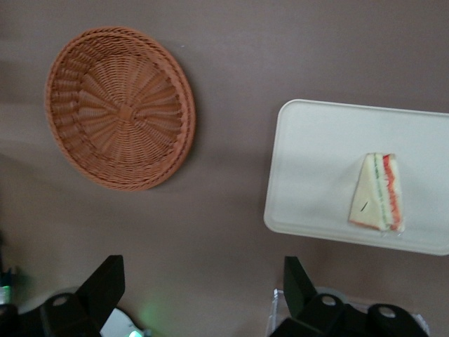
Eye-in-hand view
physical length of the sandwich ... 14.5 cm
